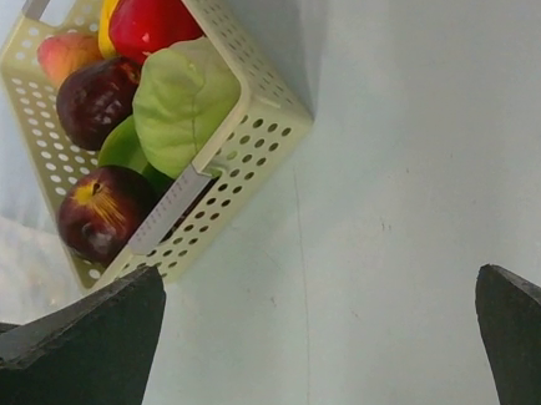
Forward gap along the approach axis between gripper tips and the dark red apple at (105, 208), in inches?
6
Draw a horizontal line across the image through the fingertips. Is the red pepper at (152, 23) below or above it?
above
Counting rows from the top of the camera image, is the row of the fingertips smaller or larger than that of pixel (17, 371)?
smaller
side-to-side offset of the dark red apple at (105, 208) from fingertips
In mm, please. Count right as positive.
-151
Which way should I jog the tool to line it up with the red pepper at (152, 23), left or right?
left
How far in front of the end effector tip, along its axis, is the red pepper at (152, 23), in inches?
12
